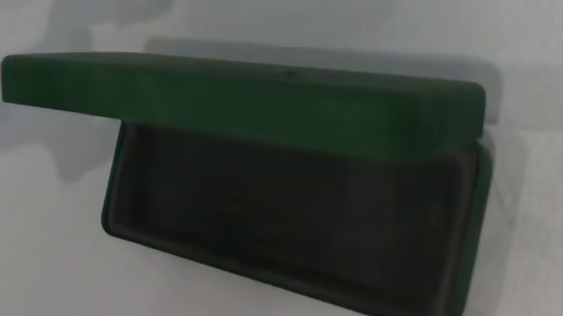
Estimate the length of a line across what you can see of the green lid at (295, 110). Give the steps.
Real size ≈ 16.2 cm
Edges: (2, 85), (482, 126)
Size in pixels = sqrt((482 - 2)^2 + (126 - 85)^2) = 482 px
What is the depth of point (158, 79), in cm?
19.5
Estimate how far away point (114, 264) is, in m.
0.296
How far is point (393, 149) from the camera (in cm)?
15.7
